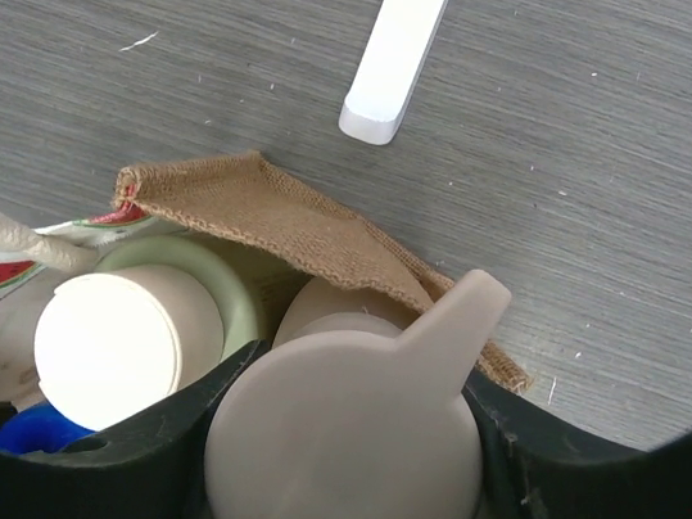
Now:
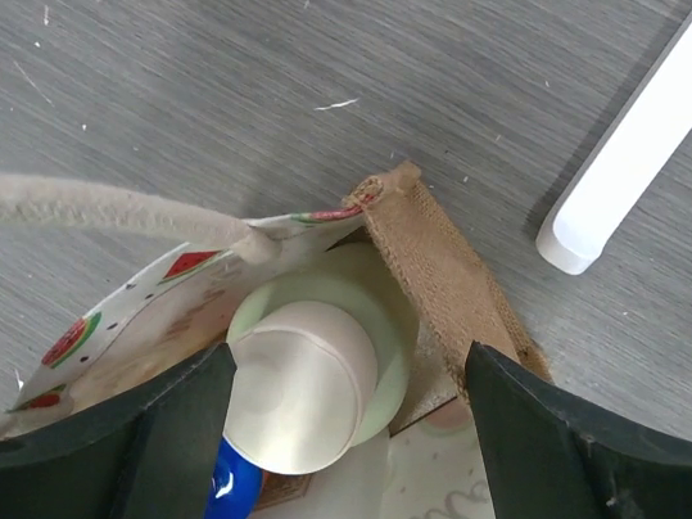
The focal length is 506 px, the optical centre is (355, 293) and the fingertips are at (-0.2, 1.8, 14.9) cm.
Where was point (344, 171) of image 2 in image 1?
[158, 104]
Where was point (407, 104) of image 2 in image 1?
[203, 27]
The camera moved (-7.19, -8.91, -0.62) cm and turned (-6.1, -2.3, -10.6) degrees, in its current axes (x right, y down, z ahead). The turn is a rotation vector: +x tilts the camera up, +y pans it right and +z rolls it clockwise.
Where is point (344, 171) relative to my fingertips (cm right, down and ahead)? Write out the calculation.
Match in image 1: (158, 104)
Lens distortion: small
Corrected for the turn = (158, 104) rotated by (6.1, 2.3, 10.6) degrees = (216, 10)
Parallax in y = 10 - 171 = -161 px
Pixels from centre = 10 - 293 = -283 px
Depth = (focal length * move down - pixels from centre * move ahead) / parallax = (506 * (-8.91) - (-283) * (-0.62)) / (-161) = (-4508.46 - 175.46) / (-161) = -4683.92 / (-161) = 29.1 cm
Right of the camera = (x - centre x) * depth / focal length = (344 - 355) * 29.1 / 506 = -0.6 cm
Down from the camera = (y - centre y) * depth / focal length = (171 - 293) * 29.1 / 506 = -7.0 cm
From the fingertips = (right, down, depth) - fingertips = (-0.6, -7.0, 29.1) - (-0.2, 1.8, 14.9) = (-0.4, -8.8, 14.2) cm
Between the fingers? no
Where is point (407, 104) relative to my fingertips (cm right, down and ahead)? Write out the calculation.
Match in image 1: (203, 27)
Lens distortion: small
Corrected for the turn = (203, 27) rotated by (6.1, 2.3, 10.6) degrees = (275, -67)
Parallax in y = -67 - 104 = -171 px
Pixels from centre = -67 - 293 = -360 px
Depth = (focal length * move down - pixels from centre * move ahead) / parallax = (506 * (-8.91) - (-360) * (-0.62)) / (-171) = (-4508.46 - 223.2) / (-171) = -4731.66 / (-171) = 27.7 cm
Right of the camera = (x - centre x) * depth / focal length = (407 - 355) * 27.7 / 506 = 2.8 cm
Down from the camera = (y - centre y) * depth / focal length = (104 - 293) * 27.7 / 506 = -10.3 cm
From the fingertips = (right, down, depth) - fingertips = (2.8, -10.3, 27.7) - (-0.2, 1.8, 14.9) = (3.0, -12.1, 12.8) cm
Between the fingers? no
